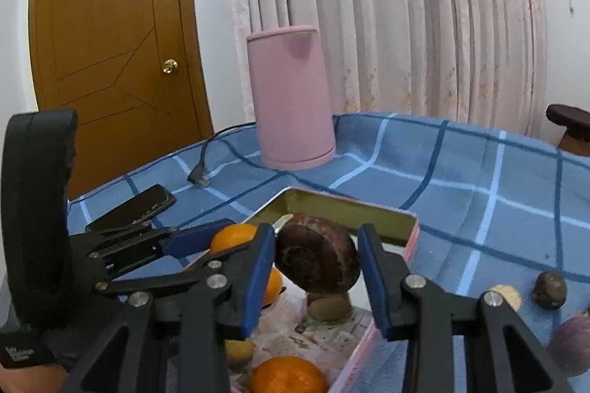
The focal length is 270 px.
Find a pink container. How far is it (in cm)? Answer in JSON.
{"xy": [287, 63], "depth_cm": 37.1}
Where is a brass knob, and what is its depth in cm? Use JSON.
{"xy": [170, 65], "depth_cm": 91.4}
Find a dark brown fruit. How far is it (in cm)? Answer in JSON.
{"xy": [316, 250], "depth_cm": 11.0}
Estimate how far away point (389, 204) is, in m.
0.323
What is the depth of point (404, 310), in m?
0.067
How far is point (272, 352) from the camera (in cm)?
16.0
